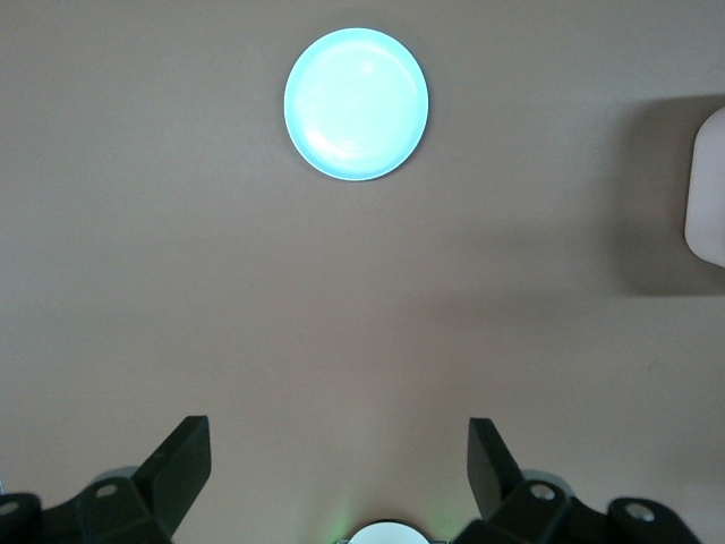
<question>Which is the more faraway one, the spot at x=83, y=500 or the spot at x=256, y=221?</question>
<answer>It's the spot at x=256, y=221.</answer>
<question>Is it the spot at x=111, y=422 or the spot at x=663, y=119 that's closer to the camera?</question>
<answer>Going with the spot at x=663, y=119.</answer>
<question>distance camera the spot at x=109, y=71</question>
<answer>Somewhere near 587 mm.</answer>
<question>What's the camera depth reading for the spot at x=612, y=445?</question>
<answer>About 651 mm from the camera.</answer>
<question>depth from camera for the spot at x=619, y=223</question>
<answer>Estimated at 584 mm.</answer>
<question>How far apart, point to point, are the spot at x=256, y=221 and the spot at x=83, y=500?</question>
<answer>~538 mm</answer>
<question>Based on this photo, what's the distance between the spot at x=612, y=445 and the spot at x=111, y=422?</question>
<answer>That's roughly 779 mm.</answer>
